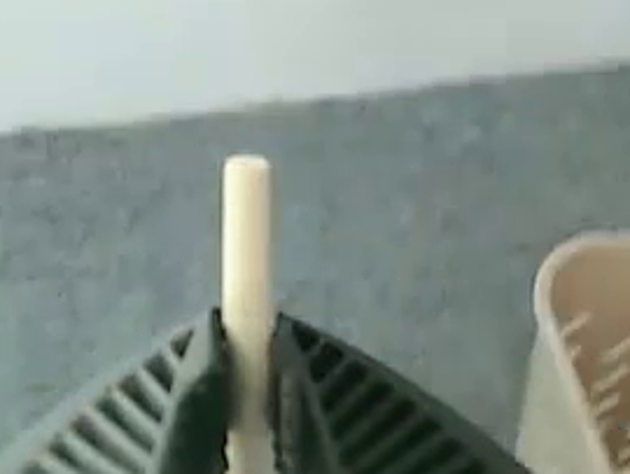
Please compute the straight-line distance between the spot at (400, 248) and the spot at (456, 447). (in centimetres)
about 32.1 cm
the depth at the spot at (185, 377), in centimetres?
about 11.4 cm
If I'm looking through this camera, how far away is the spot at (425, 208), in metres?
about 0.434 m
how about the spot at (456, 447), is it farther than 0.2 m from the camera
nope
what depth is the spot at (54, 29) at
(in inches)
about 16.5 in
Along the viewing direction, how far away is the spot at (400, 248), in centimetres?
about 42.3 cm
